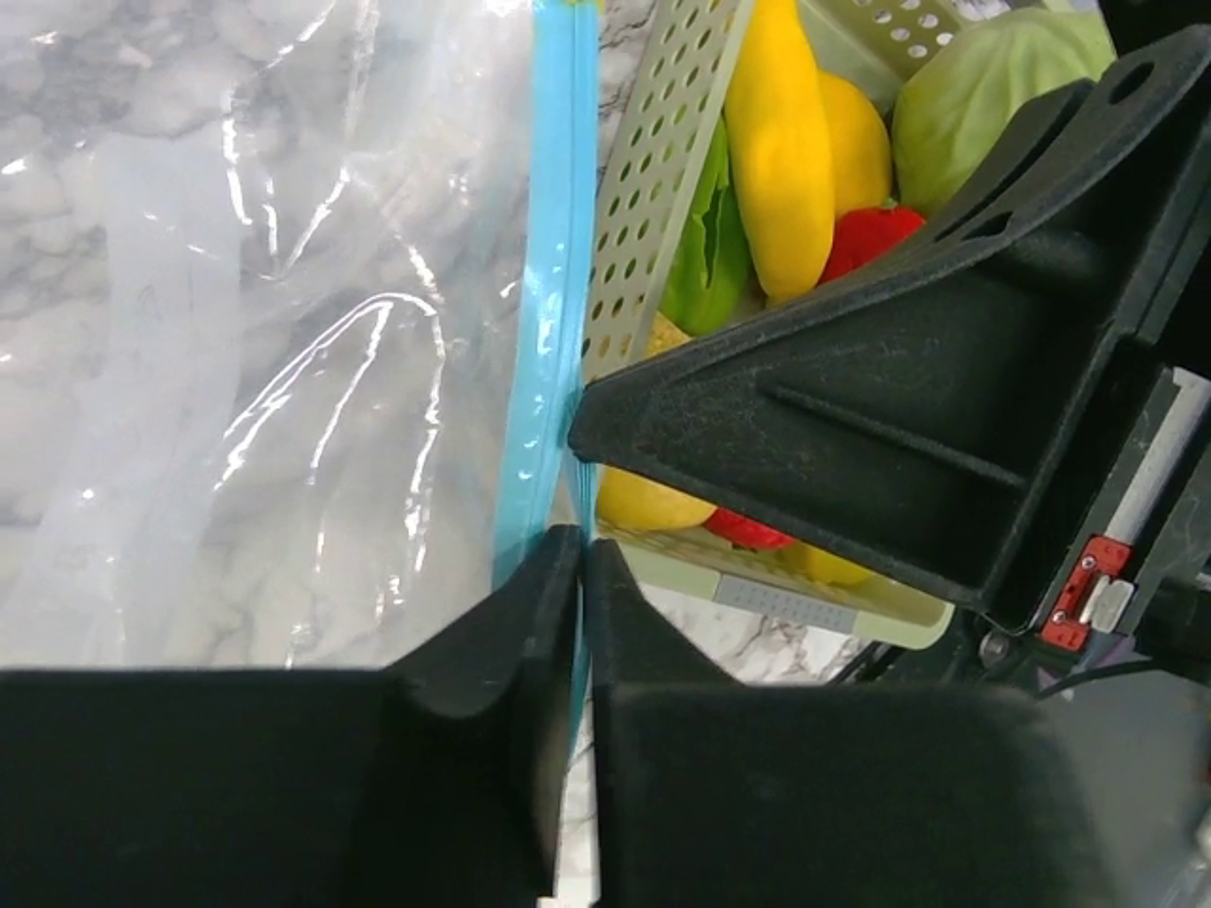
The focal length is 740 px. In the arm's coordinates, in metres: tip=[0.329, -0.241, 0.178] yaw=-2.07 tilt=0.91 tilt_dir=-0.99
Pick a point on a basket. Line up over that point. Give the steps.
Basket: pixel (873, 42)
Where the gripper would land: (380, 477)
Gap right in the image ≈ 0.242 m
Gap up in the image ≈ 0.204 m
Image right, in the arm's axes = (cos(yaw), sin(yaw)) = (cos(-2.07), sin(-2.07)) = (-0.479, -0.878)
Image up, in the arm's axes = (-sin(yaw), cos(yaw)) = (0.878, -0.479)
Move = gap right × image right + gap up × image up = 0.242 × (-0.479, -0.878) + 0.204 × (0.878, -0.479) = (0.063, -0.310) m
Goal = tip + move = (0.329, -0.241) + (0.063, -0.310) = (0.392, -0.551) m
Distance to move = √(0.063² + (-0.310)²) = 0.316 m
Lined up before the move (within 0.02 m)? 0.316 ≥ 0.02, so no
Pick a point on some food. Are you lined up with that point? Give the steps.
Food: pixel (780, 146)
Where the gripper would land: (380, 477)
Gap right in the image ≈ 0.129 m
Gap up in the image ≈ 0.122 m
Image right, in the arm's axes = (cos(yaw), sin(yaw)) = (cos(-2.07), sin(-2.07)) = (-0.479, -0.878)
Image up, in the arm's axes = (-sin(yaw), cos(yaw)) = (0.878, -0.479)
Move = gap right × image right + gap up × image up = 0.129 × (-0.479, -0.878) + 0.122 × (0.878, -0.479) = (0.045, -0.172) m
Goal = tip + move = (0.329, -0.241) + (0.045, -0.172) = (0.374, -0.413) m
Distance to move = √(0.045² + (-0.172)²) = 0.178 m
Lined up (within 0.02 m)? 0.178 ≥ 0.02, so no
